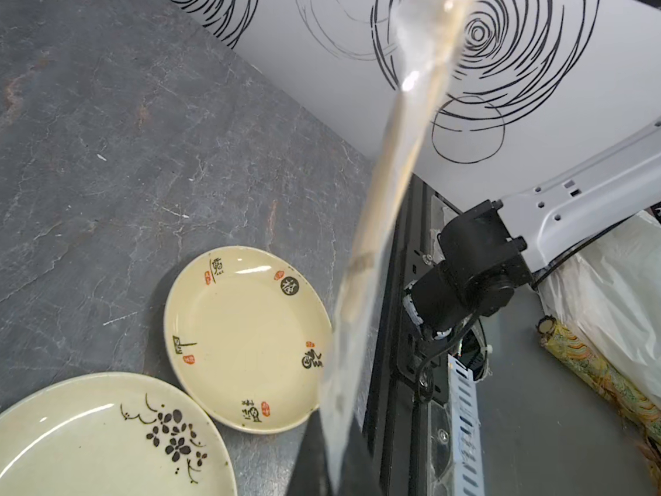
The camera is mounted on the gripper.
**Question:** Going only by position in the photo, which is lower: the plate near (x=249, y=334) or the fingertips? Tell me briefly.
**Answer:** In the photo, the fingertips appear lower than the plate near (x=249, y=334).

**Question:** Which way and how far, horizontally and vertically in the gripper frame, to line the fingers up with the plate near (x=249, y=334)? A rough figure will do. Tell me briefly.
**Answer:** Go 7 cm to the left and 15 cm down.

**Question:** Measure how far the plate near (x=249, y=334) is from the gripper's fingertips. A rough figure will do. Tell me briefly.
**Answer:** Estimated at 25 cm.

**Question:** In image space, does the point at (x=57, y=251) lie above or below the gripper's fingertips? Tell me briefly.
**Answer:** In the picture, the point at (x=57, y=251) is above the gripper's fingertips.

